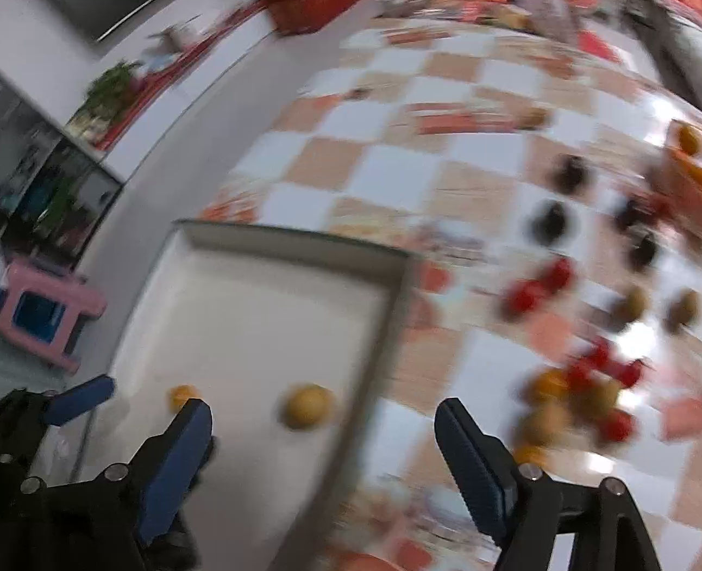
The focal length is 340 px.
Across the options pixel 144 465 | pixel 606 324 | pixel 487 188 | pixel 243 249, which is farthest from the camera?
pixel 243 249

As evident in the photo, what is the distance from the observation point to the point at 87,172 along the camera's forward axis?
1.18 m

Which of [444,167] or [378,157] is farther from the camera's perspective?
[378,157]

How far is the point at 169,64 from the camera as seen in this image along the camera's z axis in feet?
4.46

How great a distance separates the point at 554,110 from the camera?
0.836 feet

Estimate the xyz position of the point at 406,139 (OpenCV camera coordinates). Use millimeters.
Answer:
(51, -131, 278)

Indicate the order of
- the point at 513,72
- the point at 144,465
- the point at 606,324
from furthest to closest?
the point at 513,72
the point at 606,324
the point at 144,465

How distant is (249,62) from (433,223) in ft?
6.69

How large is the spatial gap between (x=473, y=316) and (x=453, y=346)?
0.91 inches

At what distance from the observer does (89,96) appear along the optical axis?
1.12 meters

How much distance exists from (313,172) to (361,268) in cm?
11.9

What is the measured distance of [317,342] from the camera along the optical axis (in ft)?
0.71

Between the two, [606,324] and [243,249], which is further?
[243,249]

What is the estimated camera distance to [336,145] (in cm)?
29.6

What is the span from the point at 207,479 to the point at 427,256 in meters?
0.22

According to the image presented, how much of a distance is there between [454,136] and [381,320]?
180mm

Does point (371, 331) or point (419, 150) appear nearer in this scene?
point (371, 331)

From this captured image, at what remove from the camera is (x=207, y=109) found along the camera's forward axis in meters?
1.50

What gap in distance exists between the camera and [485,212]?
0.23 meters

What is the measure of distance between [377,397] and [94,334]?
142.1 cm

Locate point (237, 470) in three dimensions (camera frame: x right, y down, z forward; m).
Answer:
(-0.073, 0.120, 0.186)

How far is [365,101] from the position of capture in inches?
12.43

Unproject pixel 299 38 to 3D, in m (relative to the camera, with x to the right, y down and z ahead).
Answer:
(-0.278, -1.546, 1.653)
